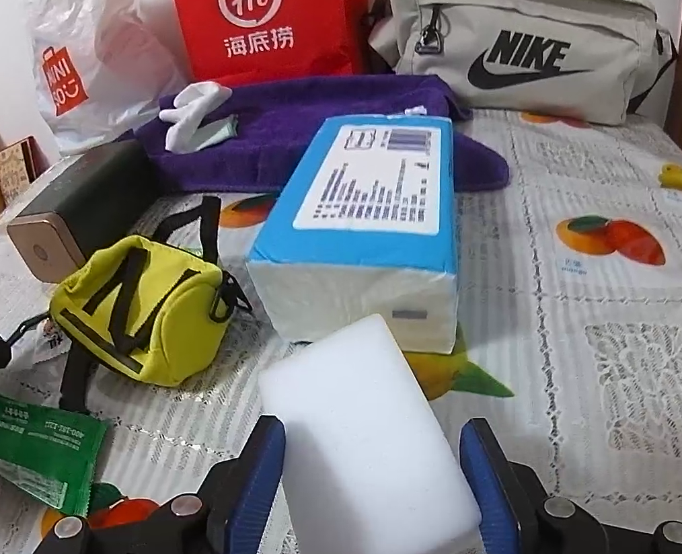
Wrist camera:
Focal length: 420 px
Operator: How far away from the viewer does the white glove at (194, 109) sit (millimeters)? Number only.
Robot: 408
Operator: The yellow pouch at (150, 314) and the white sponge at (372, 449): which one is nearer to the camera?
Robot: white sponge
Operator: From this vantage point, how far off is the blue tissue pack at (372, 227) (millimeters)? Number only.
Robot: 175
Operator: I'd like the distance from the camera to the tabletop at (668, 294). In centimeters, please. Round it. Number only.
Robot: 20
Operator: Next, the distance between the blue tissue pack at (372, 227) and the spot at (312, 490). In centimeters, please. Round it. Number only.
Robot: 11
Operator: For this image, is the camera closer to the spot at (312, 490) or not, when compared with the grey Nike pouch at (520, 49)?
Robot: Yes
